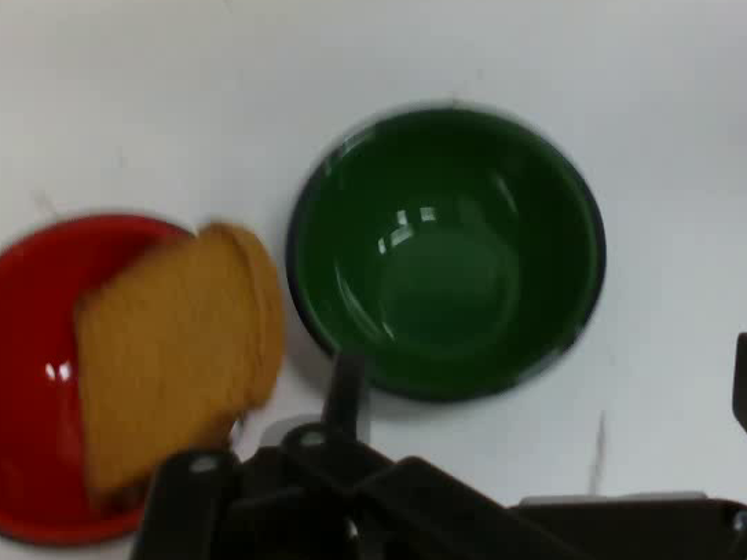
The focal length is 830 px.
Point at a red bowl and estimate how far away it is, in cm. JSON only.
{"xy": [25, 392], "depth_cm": 40.2}
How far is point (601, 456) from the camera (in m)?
0.407
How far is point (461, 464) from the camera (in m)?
0.407
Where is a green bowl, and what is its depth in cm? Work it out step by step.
Pixel: (447, 251)
Edges: (318, 165), (575, 342)
Size in pixels = √((575 − 318)² + (342 − 165)²) = 312 px
Physical size ≈ 15.4 cm
Distance = focal length × physical size / size in pixels = 830 × 15.4 / 312 = 41.0 cm
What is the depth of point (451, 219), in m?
0.444
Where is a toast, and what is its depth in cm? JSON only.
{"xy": [175, 350], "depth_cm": 39.3}
